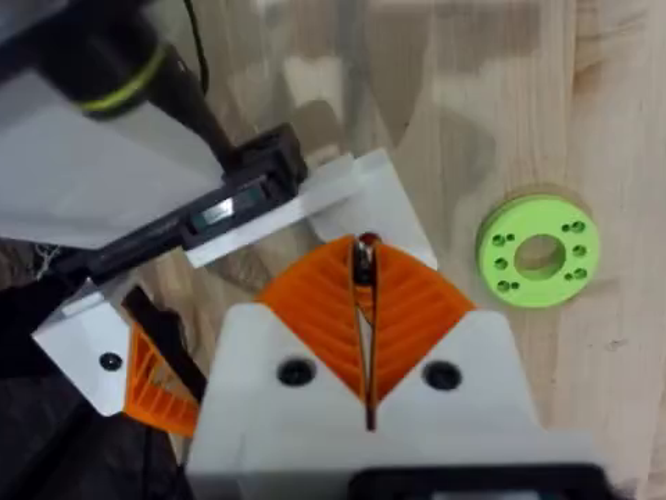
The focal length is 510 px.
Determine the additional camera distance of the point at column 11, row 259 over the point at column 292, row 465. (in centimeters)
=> 121
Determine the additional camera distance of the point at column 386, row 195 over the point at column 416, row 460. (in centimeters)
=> 11
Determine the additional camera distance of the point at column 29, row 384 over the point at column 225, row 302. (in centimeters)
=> 148
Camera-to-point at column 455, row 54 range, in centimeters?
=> 34
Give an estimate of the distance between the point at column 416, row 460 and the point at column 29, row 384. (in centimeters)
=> 217
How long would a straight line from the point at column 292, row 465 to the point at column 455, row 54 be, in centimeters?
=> 31
